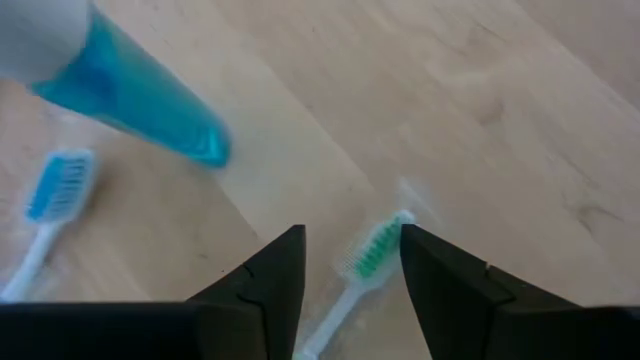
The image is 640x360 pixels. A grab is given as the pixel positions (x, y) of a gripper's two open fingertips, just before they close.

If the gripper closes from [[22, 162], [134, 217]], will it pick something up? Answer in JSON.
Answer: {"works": false, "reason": "blocked"}

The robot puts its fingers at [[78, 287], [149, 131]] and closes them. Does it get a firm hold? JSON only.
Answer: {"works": false, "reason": "misses"}

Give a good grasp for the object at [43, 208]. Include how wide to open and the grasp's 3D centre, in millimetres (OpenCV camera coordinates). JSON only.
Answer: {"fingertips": [[35, 273], [116, 110]], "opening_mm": 71, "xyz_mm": [-99, 3, 130]}

